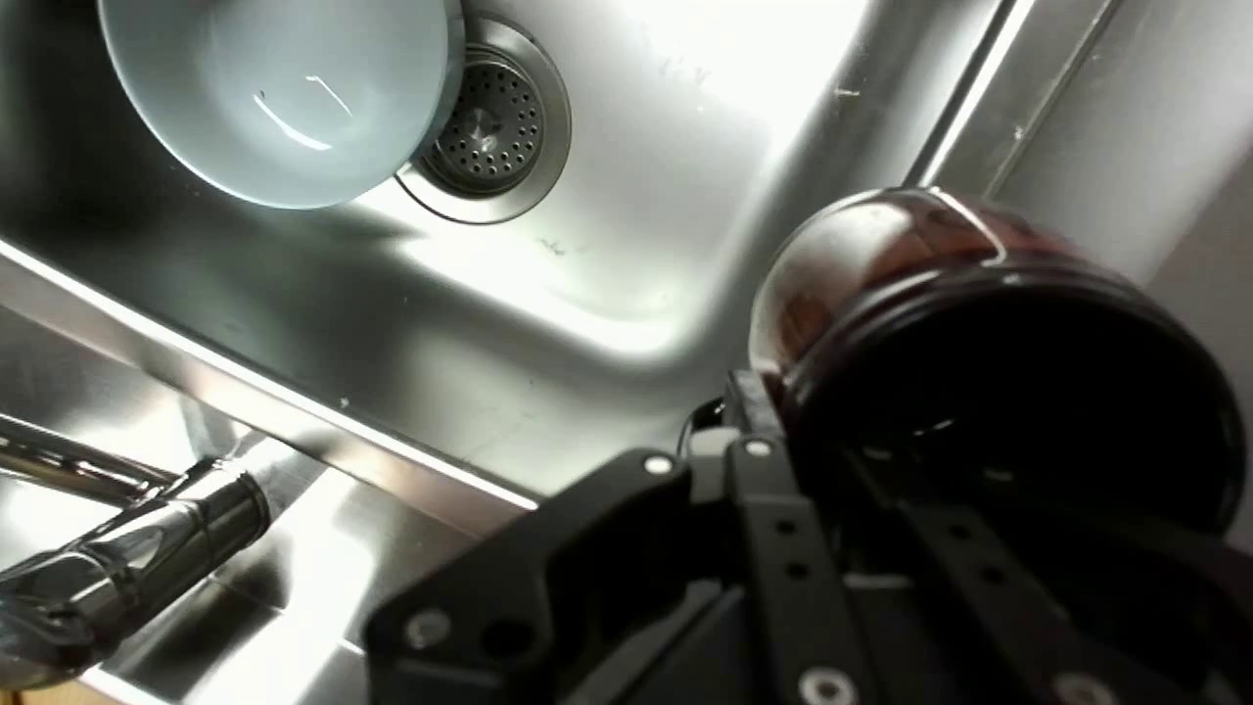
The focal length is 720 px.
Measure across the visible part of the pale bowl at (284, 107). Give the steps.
Physical size ≈ 17.0 cm
Edges: (132, 105), (453, 105)
Size in the image = 453 − 132 = 321 px
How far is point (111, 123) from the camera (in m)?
0.392
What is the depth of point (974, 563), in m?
0.091
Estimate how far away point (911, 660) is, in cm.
8.3
